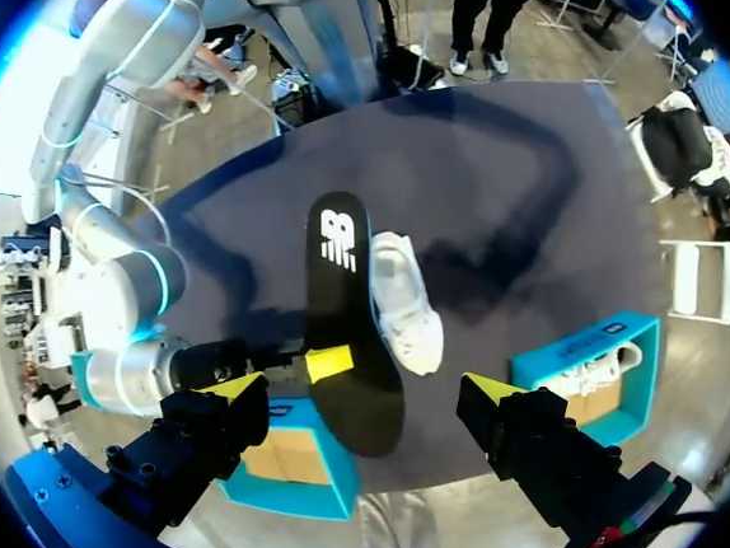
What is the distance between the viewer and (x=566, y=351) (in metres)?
0.415

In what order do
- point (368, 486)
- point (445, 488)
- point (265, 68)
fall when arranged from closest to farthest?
point (368, 486)
point (445, 488)
point (265, 68)

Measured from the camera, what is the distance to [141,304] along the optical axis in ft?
0.805

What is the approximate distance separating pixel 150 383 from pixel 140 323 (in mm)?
89

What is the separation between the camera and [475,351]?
521mm

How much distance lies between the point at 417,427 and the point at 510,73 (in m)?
1.901

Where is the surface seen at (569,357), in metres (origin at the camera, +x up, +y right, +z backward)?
(-0.160, 0.392, -0.389)

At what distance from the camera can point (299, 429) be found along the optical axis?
17.49 inches

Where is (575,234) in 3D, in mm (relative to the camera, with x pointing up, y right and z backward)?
(92, 483, -474)

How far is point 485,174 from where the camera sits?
20.19 inches

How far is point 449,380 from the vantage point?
1.742ft

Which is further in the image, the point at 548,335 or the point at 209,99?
the point at 209,99

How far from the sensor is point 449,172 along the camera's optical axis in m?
0.527

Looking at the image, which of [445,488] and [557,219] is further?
[445,488]

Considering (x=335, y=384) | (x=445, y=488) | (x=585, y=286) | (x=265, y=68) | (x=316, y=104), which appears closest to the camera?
(x=335, y=384)

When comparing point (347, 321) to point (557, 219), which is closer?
point (347, 321)

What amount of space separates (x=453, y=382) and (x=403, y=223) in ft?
1.174

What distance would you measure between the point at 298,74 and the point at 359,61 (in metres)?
0.469

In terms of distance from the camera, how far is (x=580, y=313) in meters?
0.473

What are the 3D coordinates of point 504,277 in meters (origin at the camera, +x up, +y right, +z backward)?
(-0.008, 0.290, -0.509)

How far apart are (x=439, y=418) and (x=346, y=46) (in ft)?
3.431

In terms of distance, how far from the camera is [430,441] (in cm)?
53.8

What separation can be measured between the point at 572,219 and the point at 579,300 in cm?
18.8
